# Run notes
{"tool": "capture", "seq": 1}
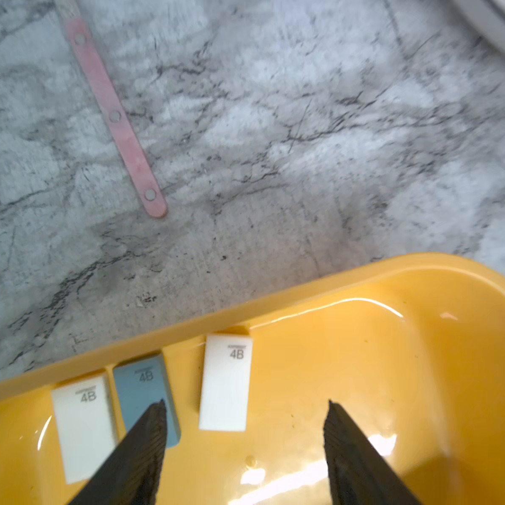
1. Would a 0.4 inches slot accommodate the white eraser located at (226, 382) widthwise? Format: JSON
{"estimate": false}
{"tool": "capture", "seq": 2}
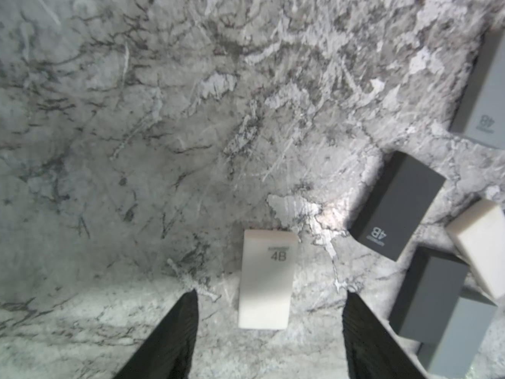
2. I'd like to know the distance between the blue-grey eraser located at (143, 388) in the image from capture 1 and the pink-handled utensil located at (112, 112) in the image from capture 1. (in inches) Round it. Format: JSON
{"estimate_in": 5}
